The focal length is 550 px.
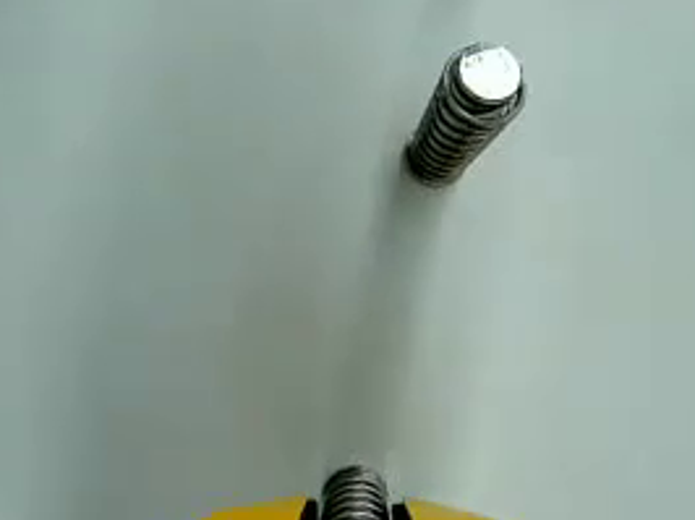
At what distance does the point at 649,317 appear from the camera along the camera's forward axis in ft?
0.474

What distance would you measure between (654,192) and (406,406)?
0.096m

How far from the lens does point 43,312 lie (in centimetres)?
14.0

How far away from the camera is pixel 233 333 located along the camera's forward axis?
14.1 cm

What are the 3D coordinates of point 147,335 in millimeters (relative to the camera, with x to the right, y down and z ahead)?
(-53, 21, 140)

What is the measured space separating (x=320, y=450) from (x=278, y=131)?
85 millimetres

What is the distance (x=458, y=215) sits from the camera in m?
0.145

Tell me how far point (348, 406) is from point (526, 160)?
82mm

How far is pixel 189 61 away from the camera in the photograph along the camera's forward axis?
147 millimetres

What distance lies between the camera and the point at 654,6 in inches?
6.03

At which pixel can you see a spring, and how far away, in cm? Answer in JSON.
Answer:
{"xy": [356, 516], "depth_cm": 10.6}

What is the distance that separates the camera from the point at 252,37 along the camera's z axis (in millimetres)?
148

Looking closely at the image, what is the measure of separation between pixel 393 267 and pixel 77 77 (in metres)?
0.109

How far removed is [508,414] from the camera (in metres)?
0.141

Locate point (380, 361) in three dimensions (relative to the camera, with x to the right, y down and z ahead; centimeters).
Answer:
(0.8, 2.6, 14.2)
